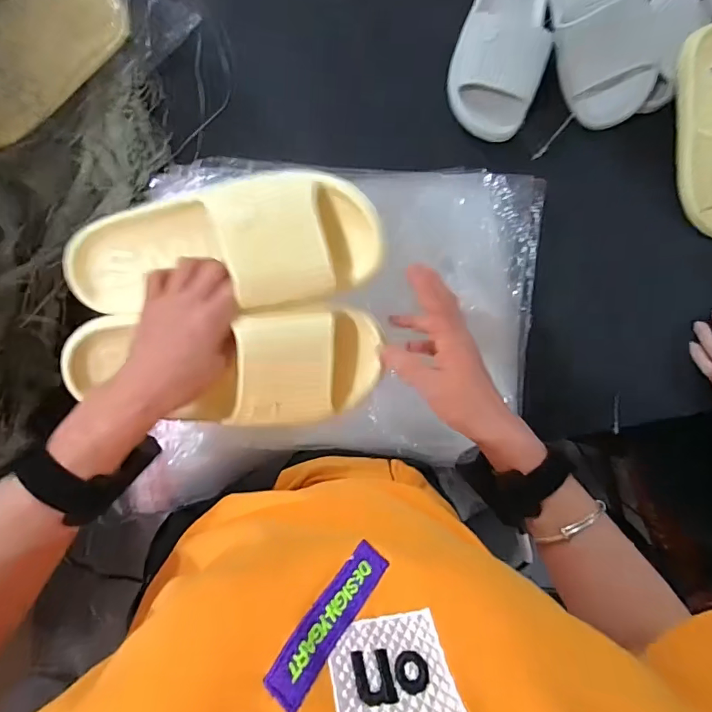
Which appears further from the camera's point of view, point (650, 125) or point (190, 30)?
point (650, 125)

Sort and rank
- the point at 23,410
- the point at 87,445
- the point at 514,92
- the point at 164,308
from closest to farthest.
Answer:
the point at 87,445 < the point at 164,308 < the point at 23,410 < the point at 514,92

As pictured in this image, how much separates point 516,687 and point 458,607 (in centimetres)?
3.0

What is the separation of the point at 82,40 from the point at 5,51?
74 mm

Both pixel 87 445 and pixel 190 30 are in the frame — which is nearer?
pixel 87 445

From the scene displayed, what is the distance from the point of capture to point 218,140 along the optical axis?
1.762 ft

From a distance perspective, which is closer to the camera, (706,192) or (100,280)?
(100,280)

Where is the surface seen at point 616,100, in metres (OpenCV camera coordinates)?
(0.329, -0.325, 0.562)

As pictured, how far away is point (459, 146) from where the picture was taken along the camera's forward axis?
576 millimetres

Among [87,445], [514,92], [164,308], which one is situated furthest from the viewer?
[514,92]

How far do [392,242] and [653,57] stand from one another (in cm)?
40.6

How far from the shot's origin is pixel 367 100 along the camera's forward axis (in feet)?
1.85

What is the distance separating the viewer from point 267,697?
0.508 ft

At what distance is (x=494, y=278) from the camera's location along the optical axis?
0.50 meters

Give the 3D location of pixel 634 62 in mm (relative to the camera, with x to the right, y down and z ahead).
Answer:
(344, -365, 547)

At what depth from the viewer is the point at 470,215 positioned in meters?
0.49

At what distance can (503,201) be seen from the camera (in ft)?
1.56

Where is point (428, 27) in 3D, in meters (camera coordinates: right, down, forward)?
(0.091, -0.414, 0.552)

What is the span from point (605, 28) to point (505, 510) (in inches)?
22.68

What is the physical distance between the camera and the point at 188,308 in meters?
0.33

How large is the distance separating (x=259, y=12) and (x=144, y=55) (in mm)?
141

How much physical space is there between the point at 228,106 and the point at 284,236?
30.2 cm

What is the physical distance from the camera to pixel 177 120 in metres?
0.52
